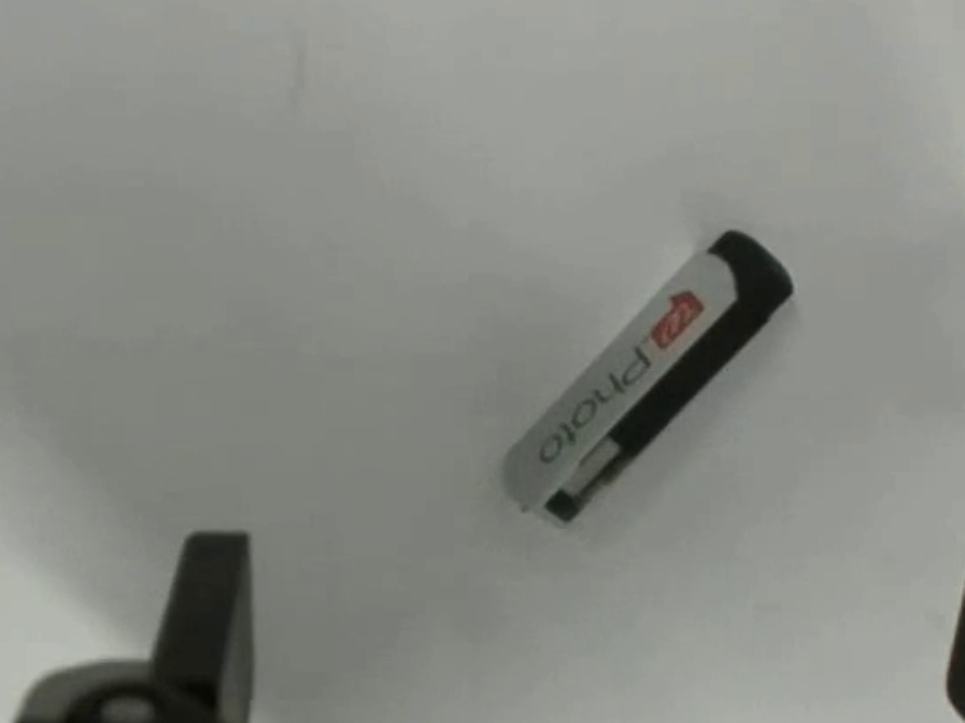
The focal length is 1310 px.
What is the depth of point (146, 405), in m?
0.21
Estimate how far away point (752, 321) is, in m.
0.21
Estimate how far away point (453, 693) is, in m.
0.25
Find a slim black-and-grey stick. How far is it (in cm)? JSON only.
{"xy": [648, 380], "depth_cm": 21.2}
